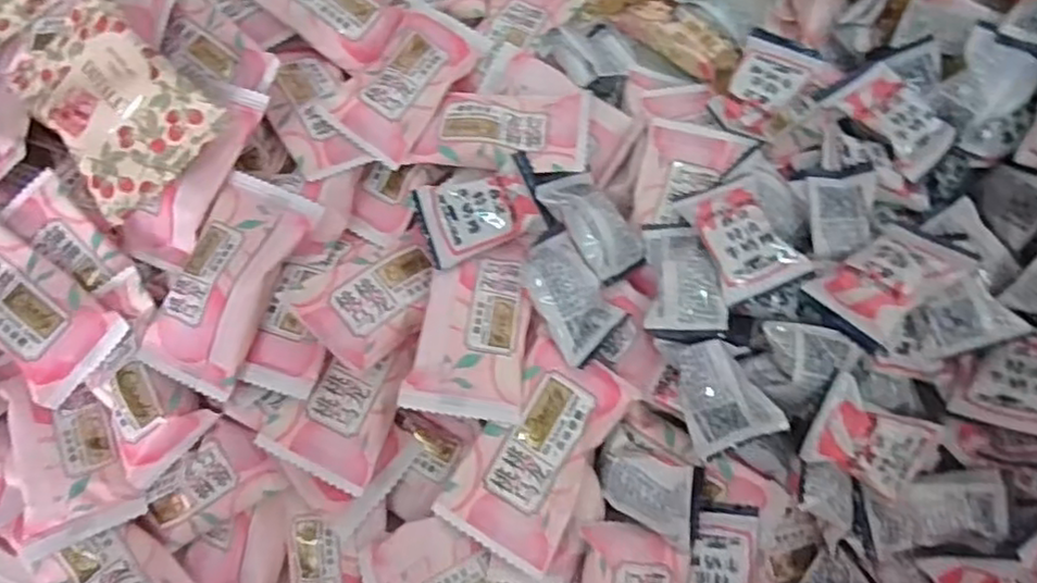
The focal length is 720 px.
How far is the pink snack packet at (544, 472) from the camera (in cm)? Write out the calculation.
Opposite edges: (596, 364), (483, 548)
Physical size: about 7.1 cm
Size in the image = sqrt((596 - 483)^2 + (548 - 364)^2) = 216 px
Distance from the camera = focal length * physical size / size in the image = 720 * 7.1 / 216 = 23.7 cm
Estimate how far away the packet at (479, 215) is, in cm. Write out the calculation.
Opposite edges: (425, 234), (533, 198)
Physical size: about 4.1 cm
Size in the image = sqrt((533 - 425)^2 + (234 - 198)^2) = 114 px
Distance from the camera = focal length * physical size / size in the image = 720 * 4.1 / 114 = 25.9 cm
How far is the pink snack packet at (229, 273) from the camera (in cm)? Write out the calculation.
Opposite edges: (279, 187), (180, 382)
Physical size: about 7.8 cm
Size in the image = sqrt((279 - 180)^2 + (382 - 187)^2) = 219 px
Distance from the camera = focal length * physical size / size in the image = 720 * 7.8 / 219 = 25.6 cm
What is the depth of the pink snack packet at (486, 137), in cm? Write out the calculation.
Opposite edges: (405, 158), (587, 158)
Physical size: about 7.3 cm
Size in the image = 587 - 405 = 182 px
Distance from the camera = focal length * physical size / size in the image = 720 * 7.3 / 182 = 28.9 cm
